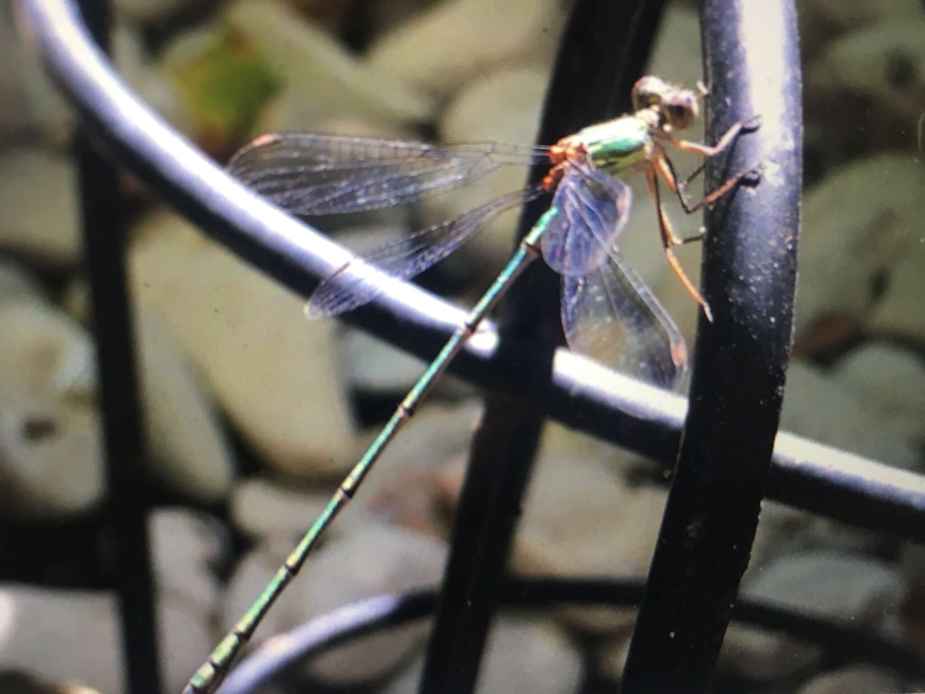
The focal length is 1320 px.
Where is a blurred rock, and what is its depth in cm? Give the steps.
Location: (249, 348)
Edges: (145, 220), (347, 468)
Span in pixels = √((347 − 145)² + (468 − 220)²) = 320 px
Actual span ≈ 5.0 cm
Depth = focal length × actual span ÷ span in pixels = 1320 × 5.0 ÷ 320 = 20.6 cm
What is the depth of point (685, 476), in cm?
7.6
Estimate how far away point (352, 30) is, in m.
0.26
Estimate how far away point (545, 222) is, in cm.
10.8
